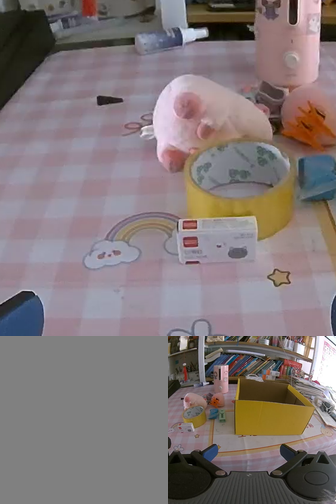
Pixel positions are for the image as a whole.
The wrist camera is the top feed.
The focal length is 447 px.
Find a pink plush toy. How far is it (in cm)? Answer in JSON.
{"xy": [204, 122], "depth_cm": 37.2}
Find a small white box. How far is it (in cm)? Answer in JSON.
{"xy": [216, 241], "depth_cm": 30.6}
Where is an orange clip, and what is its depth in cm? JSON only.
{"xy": [309, 128], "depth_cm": 41.1}
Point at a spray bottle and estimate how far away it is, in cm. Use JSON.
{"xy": [170, 39], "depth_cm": 66.8}
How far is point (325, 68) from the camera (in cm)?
59.7
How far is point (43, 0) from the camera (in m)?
0.820
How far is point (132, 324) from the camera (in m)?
0.277
